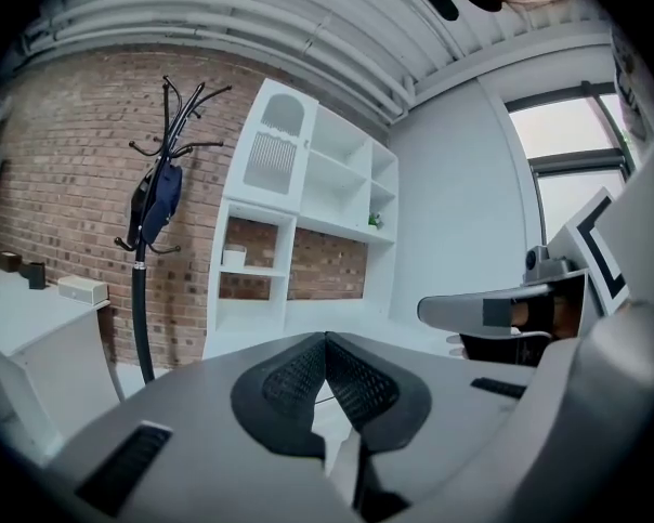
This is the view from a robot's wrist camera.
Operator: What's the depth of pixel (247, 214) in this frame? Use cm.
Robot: About 68.2 centimeters from the camera.
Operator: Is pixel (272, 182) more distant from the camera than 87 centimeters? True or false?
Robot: false
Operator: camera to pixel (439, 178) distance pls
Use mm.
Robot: 1074 millimeters, roughly.
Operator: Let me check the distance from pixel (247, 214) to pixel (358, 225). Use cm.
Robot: Somewhere around 60.2 centimeters.
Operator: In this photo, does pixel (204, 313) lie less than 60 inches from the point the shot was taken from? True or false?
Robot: true
